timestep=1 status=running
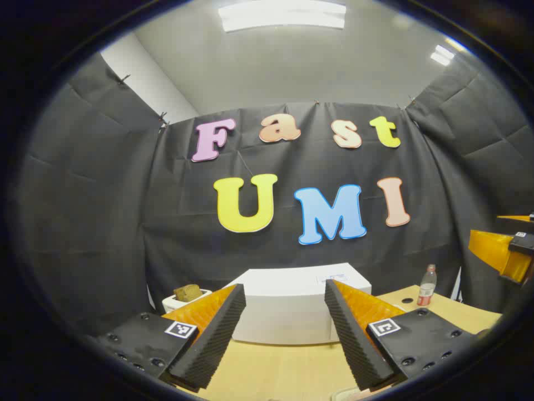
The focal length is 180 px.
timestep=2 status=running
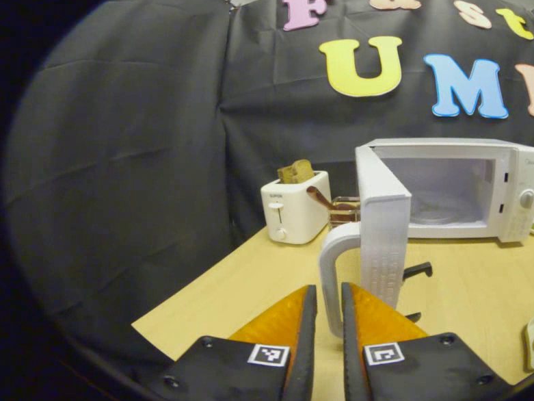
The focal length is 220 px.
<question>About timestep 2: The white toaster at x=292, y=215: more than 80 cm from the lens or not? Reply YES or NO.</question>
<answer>NO</answer>
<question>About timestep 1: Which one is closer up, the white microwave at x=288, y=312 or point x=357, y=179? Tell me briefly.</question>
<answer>The white microwave at x=288, y=312, by the look of it.</answer>
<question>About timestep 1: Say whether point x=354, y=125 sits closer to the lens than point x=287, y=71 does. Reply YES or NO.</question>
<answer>YES</answer>
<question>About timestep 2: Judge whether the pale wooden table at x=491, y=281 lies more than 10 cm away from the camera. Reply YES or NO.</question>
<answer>YES</answer>
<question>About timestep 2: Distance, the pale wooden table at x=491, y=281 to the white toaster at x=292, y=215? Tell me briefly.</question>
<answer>Roughly 49.4 cm in a straight line.</answer>
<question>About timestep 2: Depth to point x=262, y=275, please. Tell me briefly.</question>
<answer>I'd estimate 47.0 cm.</answer>
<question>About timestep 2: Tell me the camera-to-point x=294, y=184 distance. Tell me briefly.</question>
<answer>I'd say 60.1 cm.</answer>
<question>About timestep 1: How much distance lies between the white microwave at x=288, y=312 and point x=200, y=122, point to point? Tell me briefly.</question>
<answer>~144.0 cm</answer>
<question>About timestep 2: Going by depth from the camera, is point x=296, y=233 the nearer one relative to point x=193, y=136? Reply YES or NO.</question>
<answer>YES</answer>
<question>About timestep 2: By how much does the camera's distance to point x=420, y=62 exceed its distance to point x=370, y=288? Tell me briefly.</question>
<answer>41.3 cm.</answer>
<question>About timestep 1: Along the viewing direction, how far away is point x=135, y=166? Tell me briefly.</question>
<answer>It's about 89.9 cm away.</answer>
